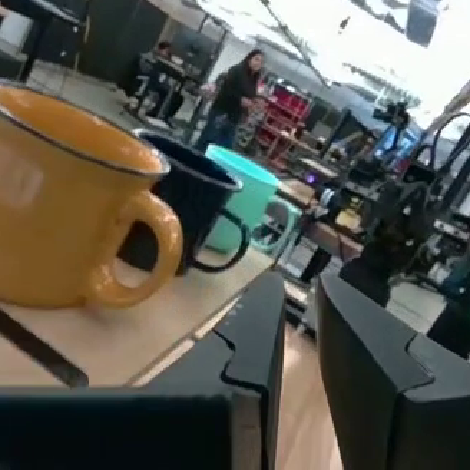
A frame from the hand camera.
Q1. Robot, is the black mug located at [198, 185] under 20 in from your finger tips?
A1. Yes

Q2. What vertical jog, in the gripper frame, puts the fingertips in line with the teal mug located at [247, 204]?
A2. Down 3.8 in

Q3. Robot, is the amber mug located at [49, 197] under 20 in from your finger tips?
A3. Yes

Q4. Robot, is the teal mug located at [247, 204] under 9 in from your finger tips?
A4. No

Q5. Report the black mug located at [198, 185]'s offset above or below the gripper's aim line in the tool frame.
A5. Down 1.7 in

